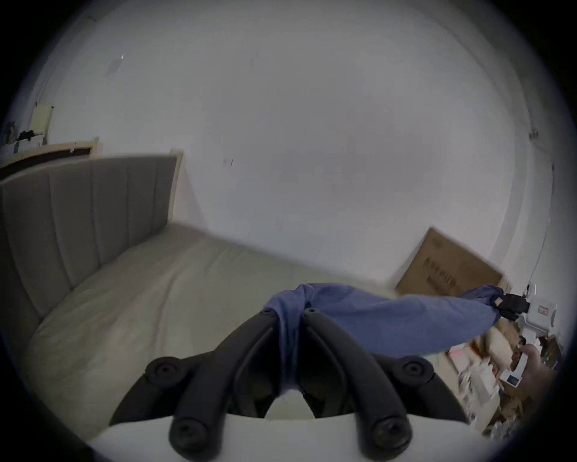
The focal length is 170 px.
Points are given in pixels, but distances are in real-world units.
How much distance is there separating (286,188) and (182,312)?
651 mm

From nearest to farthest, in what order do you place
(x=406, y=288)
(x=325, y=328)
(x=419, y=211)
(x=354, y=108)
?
1. (x=325, y=328)
2. (x=354, y=108)
3. (x=419, y=211)
4. (x=406, y=288)

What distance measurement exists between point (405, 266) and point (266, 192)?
100.1 cm

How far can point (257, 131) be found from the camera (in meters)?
0.687

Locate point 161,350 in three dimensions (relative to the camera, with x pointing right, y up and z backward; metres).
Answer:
(-0.287, -0.268, -0.253)

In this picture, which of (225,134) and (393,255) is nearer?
(225,134)

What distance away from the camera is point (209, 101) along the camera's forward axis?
2.011 ft

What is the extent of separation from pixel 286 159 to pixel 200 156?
0.424m

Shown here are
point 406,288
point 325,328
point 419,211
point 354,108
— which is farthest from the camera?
point 406,288

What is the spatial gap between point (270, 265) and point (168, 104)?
1017mm

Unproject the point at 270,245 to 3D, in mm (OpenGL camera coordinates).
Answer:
(-96, -73, -881)

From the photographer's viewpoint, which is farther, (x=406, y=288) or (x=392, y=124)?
(x=406, y=288)

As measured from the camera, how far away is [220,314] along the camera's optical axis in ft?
1.407

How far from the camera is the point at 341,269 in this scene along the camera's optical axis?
94.5 cm

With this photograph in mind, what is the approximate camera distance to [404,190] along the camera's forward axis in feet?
2.598

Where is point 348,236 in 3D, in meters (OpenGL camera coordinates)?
(0.318, -0.024, -0.875)

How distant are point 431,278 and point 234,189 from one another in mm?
1211

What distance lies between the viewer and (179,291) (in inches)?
17.14

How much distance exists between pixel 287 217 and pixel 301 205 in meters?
0.090

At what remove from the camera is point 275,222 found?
838 millimetres

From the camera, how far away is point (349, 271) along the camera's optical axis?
950 mm

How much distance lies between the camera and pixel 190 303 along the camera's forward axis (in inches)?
16.45

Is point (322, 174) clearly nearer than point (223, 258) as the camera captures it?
No
